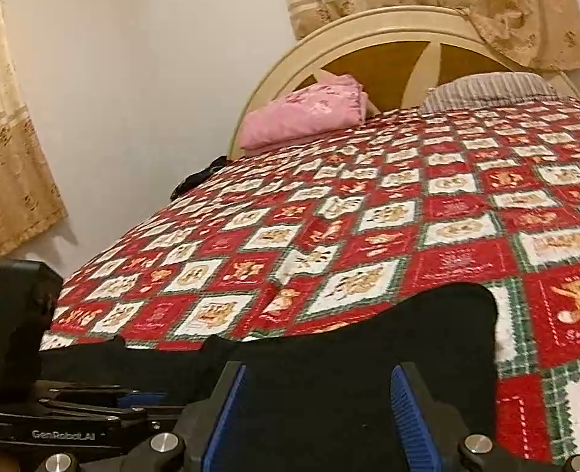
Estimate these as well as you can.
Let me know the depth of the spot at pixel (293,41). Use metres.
1.84 m
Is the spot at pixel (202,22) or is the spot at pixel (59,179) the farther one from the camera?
the spot at pixel (202,22)
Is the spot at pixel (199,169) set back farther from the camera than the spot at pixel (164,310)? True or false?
true
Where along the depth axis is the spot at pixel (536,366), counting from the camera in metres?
0.14 m
